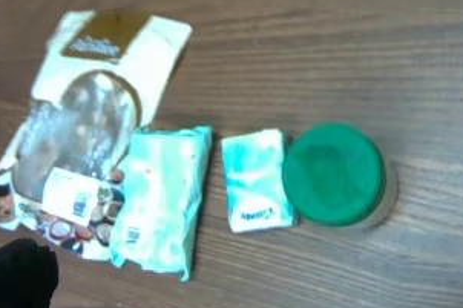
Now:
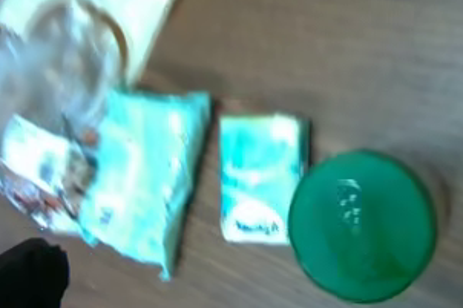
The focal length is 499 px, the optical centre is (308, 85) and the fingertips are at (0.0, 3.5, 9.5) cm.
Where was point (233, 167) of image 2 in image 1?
[235, 172]
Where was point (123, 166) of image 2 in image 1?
[144, 192]
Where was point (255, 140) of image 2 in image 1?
[249, 149]
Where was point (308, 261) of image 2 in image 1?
[297, 201]
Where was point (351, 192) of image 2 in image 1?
[322, 148]
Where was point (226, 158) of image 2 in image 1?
[228, 167]
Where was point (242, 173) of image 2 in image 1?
[243, 176]
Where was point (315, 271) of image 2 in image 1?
[303, 207]
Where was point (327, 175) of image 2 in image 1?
[304, 141]
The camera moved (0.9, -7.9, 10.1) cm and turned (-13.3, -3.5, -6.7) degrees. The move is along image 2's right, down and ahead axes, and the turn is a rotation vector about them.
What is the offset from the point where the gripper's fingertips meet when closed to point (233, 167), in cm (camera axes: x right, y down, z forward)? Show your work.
Same point in image 1: (235, 172)
Lens distortion: small
Corrected for the turn = (235, 172) rotated by (13.3, 3.5, 6.7) degrees = (264, 48)
Parallax in y = 48 − 167 = -119 px
Pixels from centre = 48 − 85 = -37 px
Depth = (focal length × move down − pixels from centre × move ahead) / parallax = (499 × (-7.9) − (-37) × 10.1) / (-119) = (-3942.1 − (-373.7)) / (-119) = -3568.4 / (-119) = 30.0 cm
Right of the camera = (x − centre x) × depth / focal length = (233 − 308) × 30.0 / 499 = -4.5 cm
Down from the camera = (y − centre y) × depth / focal length = (167 − 85) × 30.0 / 499 = 4.9 cm
From the fingertips = (right, down, depth) − fingertips = (-4.5, 4.9, 30.0) − (0.0, 3.5, 9.5) = (-4.5, 1.4, 20.5) cm
Between the fingers? no
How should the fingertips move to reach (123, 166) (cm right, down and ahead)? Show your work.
Same point in image 1: (144, 192)
Lens distortion: small
Corrected for the turn = (144, 192) rotated by (13.3, 3.5, 6.7) degrees = (176, 57)
Parallax in y = 57 − 166 = -109 px
Pixels from centre = 57 − 85 = -28 px
Depth = (focal length × move down − pixels from centre × move ahead) / parallax = (499 × (-7.9) − (-28) × 10.1) / (-109) = (-3942.1 − (-282.8)) / (-109) = -3659.3 / (-109) = 33.6 cm
Right of the camera = (x − centre x) × depth / focal length = (123 − 308) × 33.6 / 499 = -12.5 cm
Down from the camera = (y − centre y) × depth / focal length = (166 − 85) × 33.6 / 499 = 5.5 cm
From the fingertips = (right, down, depth) − fingertips = (-12.5, 5.5, 33.6) − (0.0, 3.5, 9.5) = (-12.5, 2.0, 24.1) cm
Between the fingers? no
